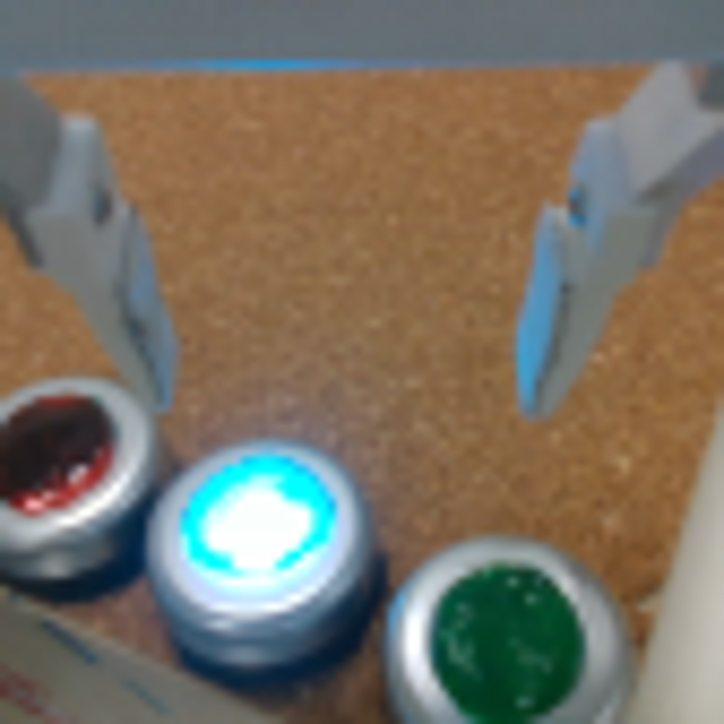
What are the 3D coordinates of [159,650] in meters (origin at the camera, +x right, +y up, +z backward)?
(-0.066, -0.090, -0.286)

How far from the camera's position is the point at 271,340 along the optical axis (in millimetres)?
366

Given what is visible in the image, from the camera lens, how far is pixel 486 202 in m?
0.406

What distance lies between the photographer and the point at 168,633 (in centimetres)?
28.5

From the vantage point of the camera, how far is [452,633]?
9.64 inches

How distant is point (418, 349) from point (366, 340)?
0.021m

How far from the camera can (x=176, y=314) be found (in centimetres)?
38.0

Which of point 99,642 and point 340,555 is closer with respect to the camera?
point 340,555

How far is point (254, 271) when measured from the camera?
39.1 centimetres

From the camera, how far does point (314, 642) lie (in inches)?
10.34

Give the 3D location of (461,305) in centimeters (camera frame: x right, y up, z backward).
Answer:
(3.7, 2.3, -37.0)

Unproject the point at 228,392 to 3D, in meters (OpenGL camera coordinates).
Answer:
(-0.055, -0.011, -0.351)

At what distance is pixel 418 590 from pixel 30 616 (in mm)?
138

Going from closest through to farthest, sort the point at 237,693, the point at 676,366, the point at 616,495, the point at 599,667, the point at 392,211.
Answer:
1. the point at 599,667
2. the point at 237,693
3. the point at 616,495
4. the point at 676,366
5. the point at 392,211

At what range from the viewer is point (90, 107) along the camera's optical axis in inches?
18.80

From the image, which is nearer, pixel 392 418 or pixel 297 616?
pixel 297 616

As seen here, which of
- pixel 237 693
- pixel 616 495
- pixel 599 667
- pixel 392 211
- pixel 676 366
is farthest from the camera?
pixel 392 211

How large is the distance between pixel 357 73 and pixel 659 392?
24.3 cm

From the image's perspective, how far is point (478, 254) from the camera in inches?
15.25

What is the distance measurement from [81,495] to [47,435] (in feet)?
0.082

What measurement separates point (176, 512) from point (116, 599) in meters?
0.047

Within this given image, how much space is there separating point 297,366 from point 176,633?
122 mm
